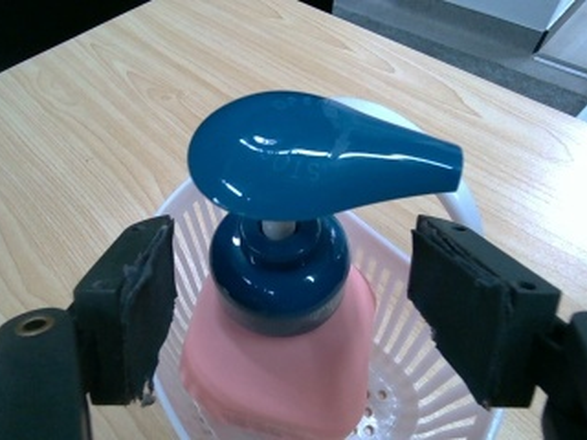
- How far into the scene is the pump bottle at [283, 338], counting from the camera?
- 11 cm
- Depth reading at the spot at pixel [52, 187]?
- 29 cm
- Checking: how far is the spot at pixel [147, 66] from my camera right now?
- 38 cm
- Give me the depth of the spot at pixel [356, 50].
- 39 cm
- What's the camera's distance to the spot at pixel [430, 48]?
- 147 cm
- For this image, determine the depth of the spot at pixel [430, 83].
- 36 cm
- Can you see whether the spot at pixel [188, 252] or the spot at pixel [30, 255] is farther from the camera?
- The spot at pixel [30, 255]
